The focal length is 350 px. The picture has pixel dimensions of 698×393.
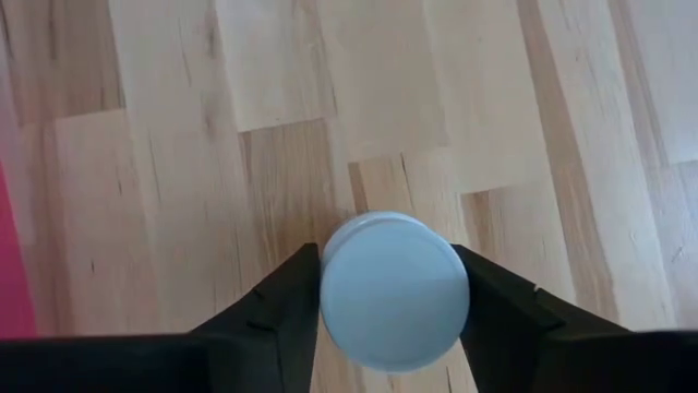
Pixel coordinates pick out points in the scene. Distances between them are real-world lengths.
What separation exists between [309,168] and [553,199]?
0.112 metres

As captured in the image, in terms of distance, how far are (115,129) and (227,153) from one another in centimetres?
4.9

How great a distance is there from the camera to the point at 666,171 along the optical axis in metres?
0.164

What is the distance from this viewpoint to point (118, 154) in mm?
149

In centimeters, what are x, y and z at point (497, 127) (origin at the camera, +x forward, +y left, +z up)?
(16.1, -6.5, 3.3)

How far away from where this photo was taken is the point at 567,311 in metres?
0.064

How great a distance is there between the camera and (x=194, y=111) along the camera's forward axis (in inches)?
6.00

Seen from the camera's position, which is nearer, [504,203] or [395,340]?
[395,340]

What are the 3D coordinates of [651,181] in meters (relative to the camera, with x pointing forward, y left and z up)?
(0.164, -0.139, 0.008)

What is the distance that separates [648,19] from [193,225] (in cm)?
23.3

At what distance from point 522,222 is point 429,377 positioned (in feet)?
0.263

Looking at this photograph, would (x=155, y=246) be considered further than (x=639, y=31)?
No

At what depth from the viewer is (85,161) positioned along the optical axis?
5.81 inches

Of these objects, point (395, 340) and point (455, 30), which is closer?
point (395, 340)

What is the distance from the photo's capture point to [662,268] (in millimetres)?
161

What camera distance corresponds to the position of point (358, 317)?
82 millimetres

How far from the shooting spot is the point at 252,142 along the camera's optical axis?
0.153m

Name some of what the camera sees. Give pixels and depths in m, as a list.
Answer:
- white pill bottle (395, 288): 0.084 m
